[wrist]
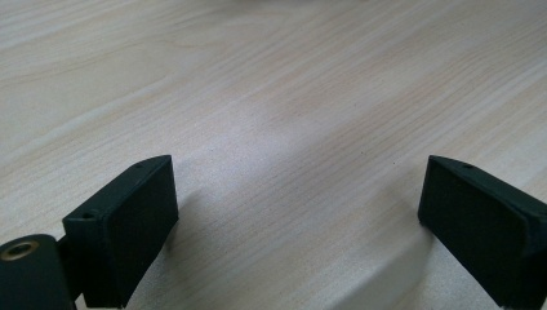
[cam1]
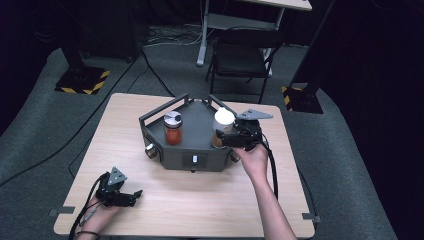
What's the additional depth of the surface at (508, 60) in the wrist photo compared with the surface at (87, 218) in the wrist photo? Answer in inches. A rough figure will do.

5 inches

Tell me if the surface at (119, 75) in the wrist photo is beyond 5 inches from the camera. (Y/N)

Y

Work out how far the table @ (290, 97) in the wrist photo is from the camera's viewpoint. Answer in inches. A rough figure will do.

7 inches

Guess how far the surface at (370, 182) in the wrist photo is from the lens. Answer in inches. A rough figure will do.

6 inches

